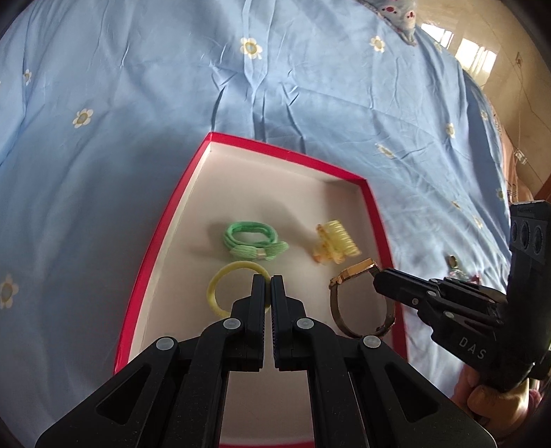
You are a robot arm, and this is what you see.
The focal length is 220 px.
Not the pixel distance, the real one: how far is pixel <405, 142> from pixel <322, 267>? about 41.4 centimetres
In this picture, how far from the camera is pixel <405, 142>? about 41.6 centimetres
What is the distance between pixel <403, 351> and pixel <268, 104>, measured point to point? about 40.1 centimetres
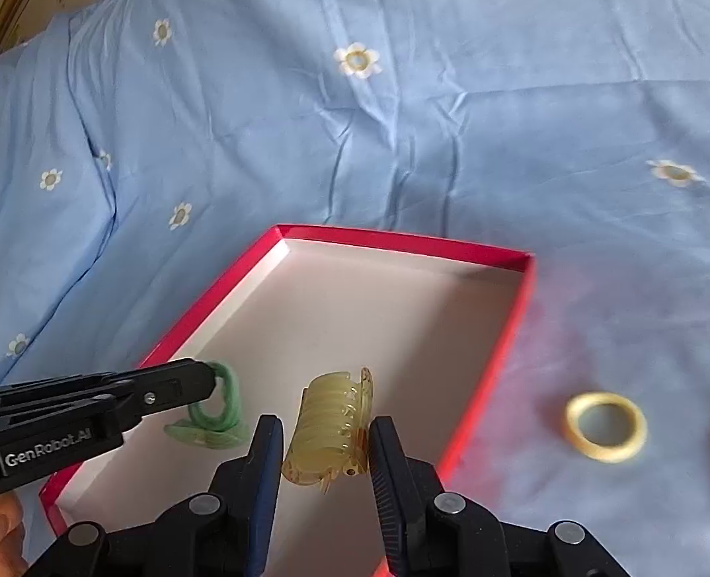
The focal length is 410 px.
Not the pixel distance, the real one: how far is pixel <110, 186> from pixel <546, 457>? about 78.2 centimetres
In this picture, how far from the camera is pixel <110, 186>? about 65.0 centimetres
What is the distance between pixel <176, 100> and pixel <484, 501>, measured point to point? about 61.1 centimetres
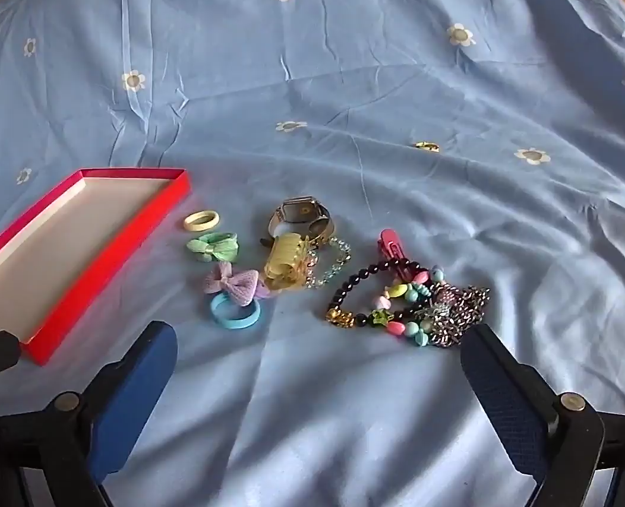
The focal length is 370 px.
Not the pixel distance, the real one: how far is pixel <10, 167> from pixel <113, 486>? about 80.3 centimetres
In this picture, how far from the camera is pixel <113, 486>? about 14.7 centimetres
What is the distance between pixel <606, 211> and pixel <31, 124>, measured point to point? about 97.1 centimetres
